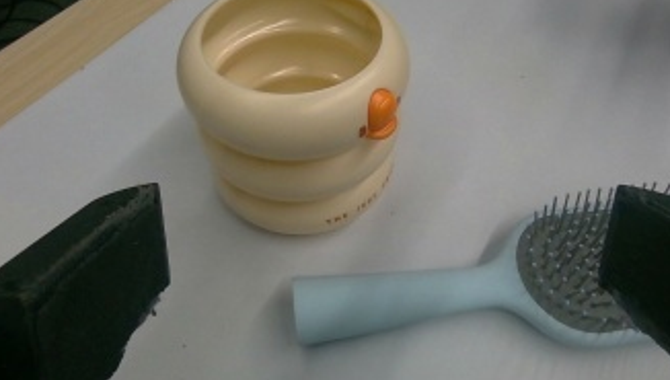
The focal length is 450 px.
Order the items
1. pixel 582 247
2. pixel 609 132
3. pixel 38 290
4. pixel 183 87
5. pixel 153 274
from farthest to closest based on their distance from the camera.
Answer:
pixel 609 132 > pixel 582 247 > pixel 183 87 > pixel 153 274 > pixel 38 290

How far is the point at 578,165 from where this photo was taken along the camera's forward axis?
0.906 feet

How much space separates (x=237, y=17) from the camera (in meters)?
0.212

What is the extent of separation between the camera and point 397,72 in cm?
18.4

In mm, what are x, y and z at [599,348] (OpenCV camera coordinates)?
(128, 77, 216)

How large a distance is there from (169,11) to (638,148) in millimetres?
358

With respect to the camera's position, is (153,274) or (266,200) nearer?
(153,274)

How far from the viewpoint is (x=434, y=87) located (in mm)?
312

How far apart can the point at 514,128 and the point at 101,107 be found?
276mm

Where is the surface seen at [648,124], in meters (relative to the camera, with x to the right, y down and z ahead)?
(0.213, -0.045, 0.295)

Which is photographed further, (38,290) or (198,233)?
(198,233)

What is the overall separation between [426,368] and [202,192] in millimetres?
155

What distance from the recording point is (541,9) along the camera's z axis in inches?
14.25

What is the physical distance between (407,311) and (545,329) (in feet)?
0.214

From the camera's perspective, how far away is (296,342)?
217 mm

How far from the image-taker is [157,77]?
0.314m

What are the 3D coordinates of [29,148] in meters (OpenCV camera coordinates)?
(-0.190, -0.026, 0.279)

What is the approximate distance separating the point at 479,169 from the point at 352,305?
12.6cm

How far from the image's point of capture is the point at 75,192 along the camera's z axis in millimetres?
262

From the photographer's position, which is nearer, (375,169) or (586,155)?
(375,169)

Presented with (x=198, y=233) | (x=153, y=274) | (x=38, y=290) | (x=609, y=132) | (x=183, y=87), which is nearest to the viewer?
(x=38, y=290)

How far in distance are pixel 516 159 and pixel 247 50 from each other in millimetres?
175

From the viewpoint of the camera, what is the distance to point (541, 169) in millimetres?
274
